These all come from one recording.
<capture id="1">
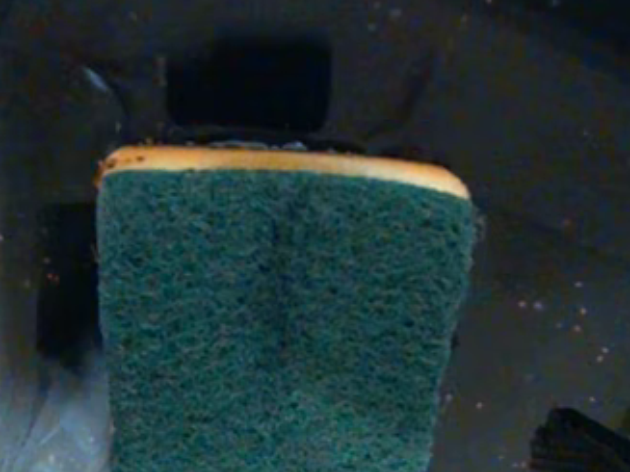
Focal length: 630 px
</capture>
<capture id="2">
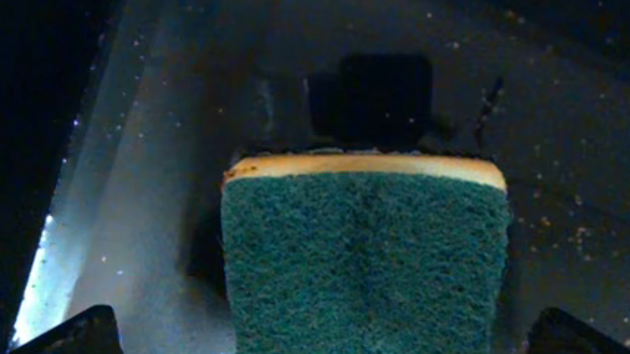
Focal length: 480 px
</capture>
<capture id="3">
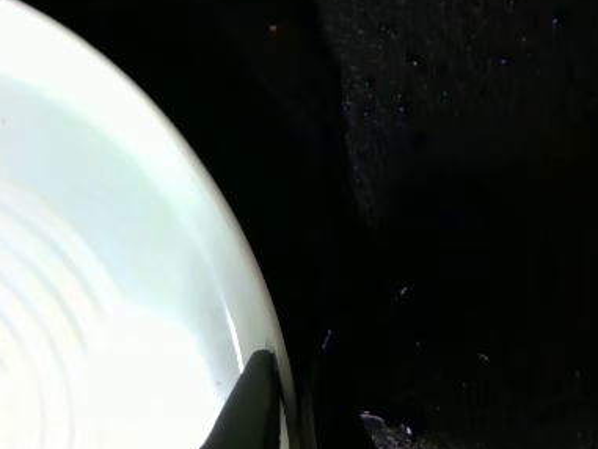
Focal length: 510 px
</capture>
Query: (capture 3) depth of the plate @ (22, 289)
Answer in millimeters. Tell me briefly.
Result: Roughly 104mm from the viewpoint.
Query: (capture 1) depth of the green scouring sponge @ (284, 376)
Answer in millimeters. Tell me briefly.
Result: 100mm, roughly.
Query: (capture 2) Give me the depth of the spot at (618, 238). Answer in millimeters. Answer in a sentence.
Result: The depth is 116mm.
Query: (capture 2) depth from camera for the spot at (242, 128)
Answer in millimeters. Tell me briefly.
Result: Close to 123mm.
